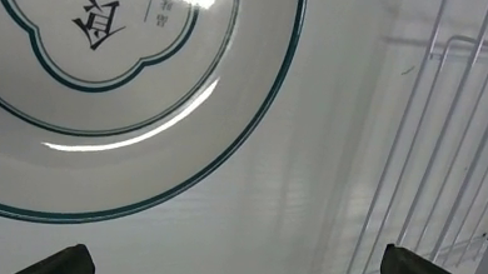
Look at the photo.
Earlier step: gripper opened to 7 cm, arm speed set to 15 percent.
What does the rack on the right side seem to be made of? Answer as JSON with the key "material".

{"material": "coated metal wire"}

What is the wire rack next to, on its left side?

a plate

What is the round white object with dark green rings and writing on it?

a plate

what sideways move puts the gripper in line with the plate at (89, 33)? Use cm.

left: 5.8 centimeters

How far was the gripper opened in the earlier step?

7 cm

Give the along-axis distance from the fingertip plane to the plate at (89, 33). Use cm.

9.0 centimeters

